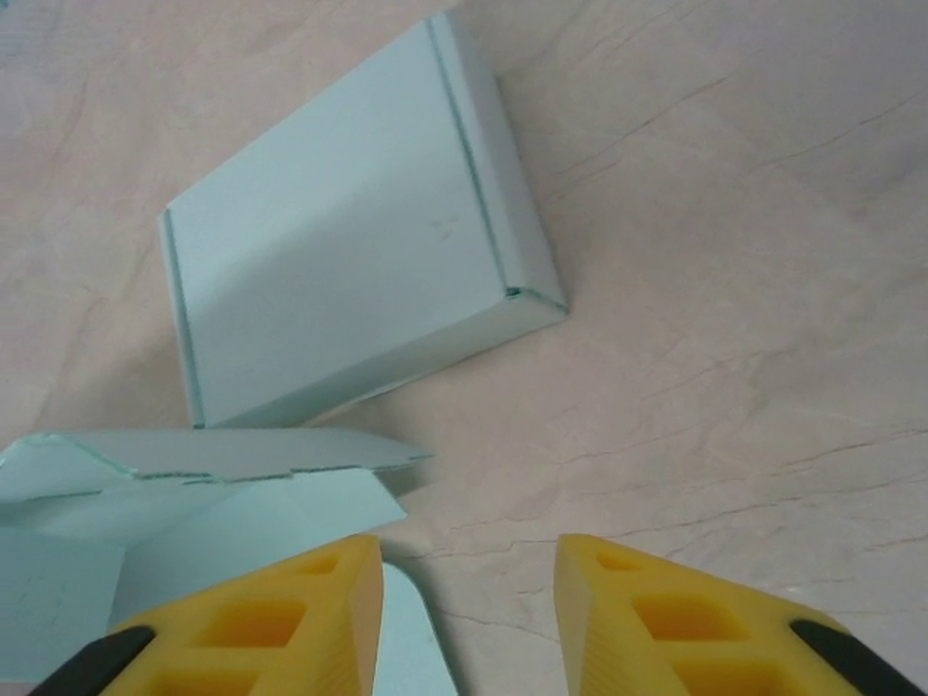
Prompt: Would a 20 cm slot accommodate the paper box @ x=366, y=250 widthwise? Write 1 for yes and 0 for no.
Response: 1

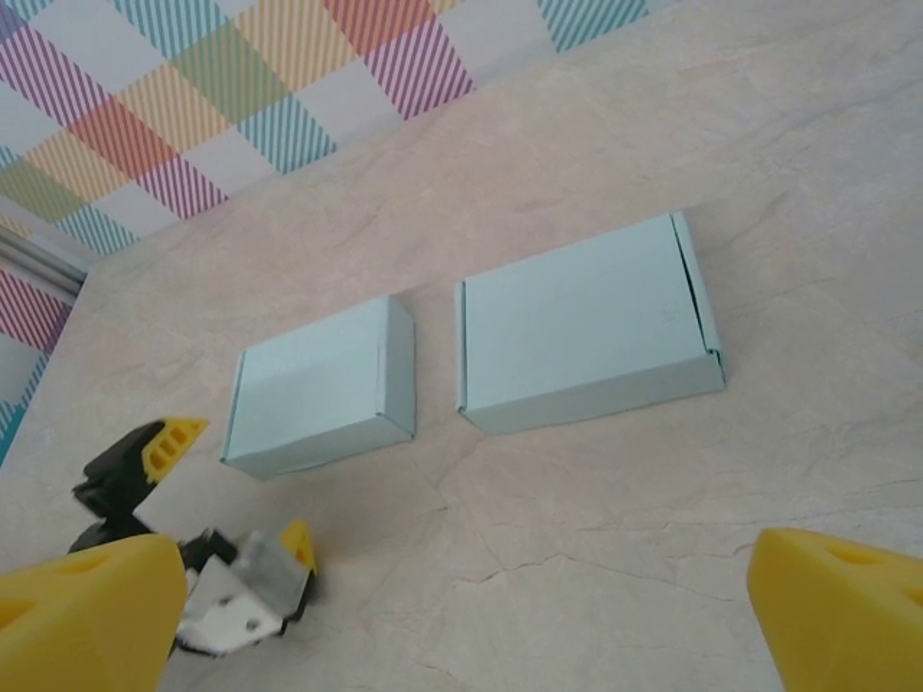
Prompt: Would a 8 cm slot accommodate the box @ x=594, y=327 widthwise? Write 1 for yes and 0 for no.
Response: 0

